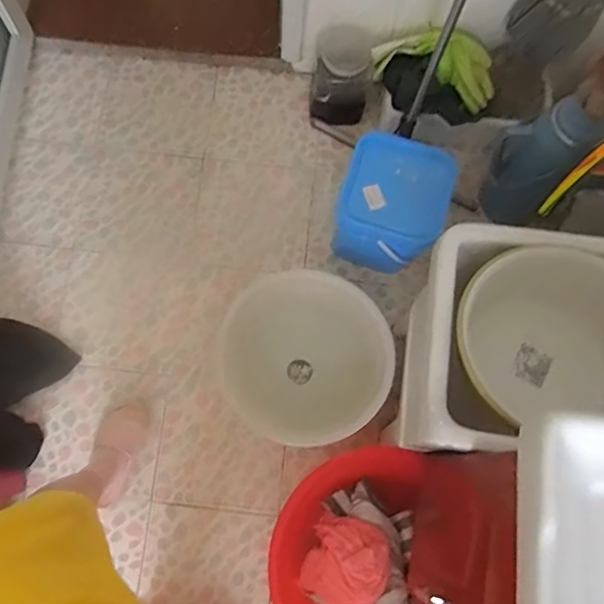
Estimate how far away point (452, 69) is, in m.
1.288
